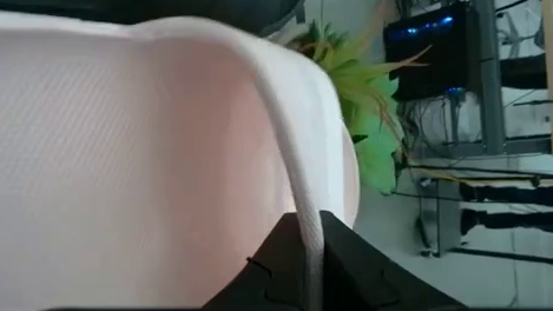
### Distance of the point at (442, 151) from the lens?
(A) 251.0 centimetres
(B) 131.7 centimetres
(A)

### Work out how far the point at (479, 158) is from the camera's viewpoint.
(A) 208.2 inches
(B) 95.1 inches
(B)

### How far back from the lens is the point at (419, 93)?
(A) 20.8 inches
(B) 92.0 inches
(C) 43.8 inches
(B)

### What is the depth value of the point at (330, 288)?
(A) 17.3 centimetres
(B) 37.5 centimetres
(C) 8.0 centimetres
(C)

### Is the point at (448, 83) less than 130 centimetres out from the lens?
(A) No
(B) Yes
(A)

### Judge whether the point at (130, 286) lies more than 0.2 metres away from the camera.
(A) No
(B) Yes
(A)

